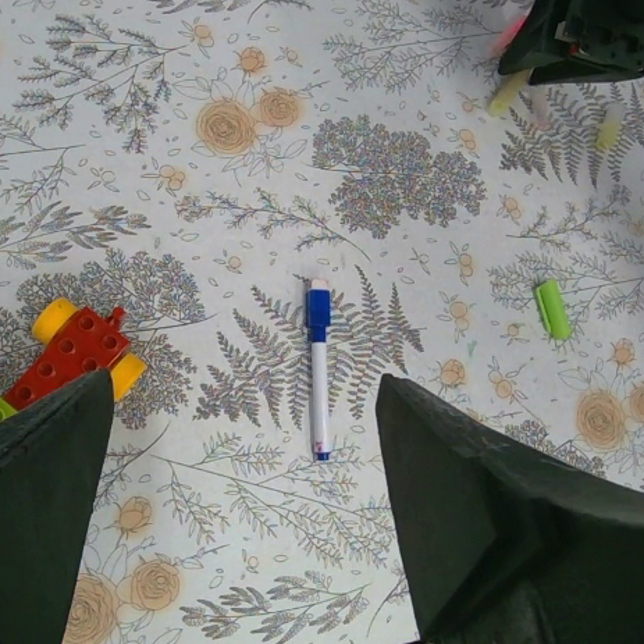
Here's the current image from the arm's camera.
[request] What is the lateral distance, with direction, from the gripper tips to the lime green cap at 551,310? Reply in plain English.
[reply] Should be 21.1 centimeters to the right.
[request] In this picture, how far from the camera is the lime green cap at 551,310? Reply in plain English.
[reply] It's about 41.2 centimeters away.
